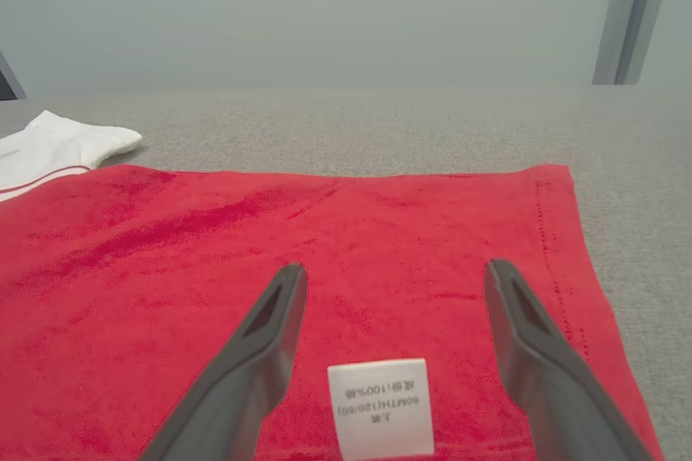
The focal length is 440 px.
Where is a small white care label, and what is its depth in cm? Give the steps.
Position in the image: (381, 410)
Opposite edges: (333, 414), (430, 405)
Span in pixels = √((430 − 333)² + (414 − 405)²) = 97 px
Physical span ≈ 2.6 cm
Distance = focal length × physical span ÷ span in pixels = 440 × 2.6 ÷ 97 = 11.8 cm
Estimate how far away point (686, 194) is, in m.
0.223
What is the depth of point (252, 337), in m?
0.084
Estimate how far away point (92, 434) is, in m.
0.141
